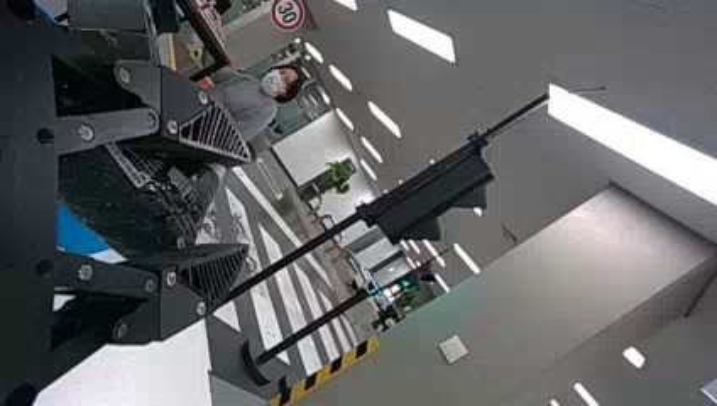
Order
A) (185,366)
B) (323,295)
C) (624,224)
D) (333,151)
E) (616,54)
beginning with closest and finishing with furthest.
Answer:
(185,366), (616,54), (624,224), (323,295), (333,151)

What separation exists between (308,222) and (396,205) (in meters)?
6.58

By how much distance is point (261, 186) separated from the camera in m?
6.75

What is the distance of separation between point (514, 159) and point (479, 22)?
1.32m

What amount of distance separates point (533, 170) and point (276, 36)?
5.49m

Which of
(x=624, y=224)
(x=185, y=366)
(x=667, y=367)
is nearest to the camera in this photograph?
(x=185, y=366)

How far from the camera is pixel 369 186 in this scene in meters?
9.32

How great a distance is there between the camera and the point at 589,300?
2060 mm

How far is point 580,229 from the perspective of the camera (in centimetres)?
235.3

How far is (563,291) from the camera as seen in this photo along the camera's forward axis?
2.14 metres

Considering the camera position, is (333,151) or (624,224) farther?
(333,151)

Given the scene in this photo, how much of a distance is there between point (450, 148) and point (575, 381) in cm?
319.7

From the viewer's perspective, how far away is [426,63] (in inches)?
168.14

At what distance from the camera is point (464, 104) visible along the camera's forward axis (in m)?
4.03

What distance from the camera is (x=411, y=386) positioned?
2093 millimetres

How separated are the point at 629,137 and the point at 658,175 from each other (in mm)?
280

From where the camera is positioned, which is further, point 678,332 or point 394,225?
point 678,332

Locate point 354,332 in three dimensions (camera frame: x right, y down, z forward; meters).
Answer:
(-0.175, 2.318, 6.480)

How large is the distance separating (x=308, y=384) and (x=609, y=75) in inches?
102.24

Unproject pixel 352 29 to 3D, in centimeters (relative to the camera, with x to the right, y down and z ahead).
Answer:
(-18.8, -277.7, 591.5)

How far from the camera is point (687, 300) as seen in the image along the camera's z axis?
229.4 centimetres

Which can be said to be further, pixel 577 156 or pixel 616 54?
pixel 577 156

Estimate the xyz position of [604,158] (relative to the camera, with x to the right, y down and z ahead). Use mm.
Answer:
(1616, -290, 2451)
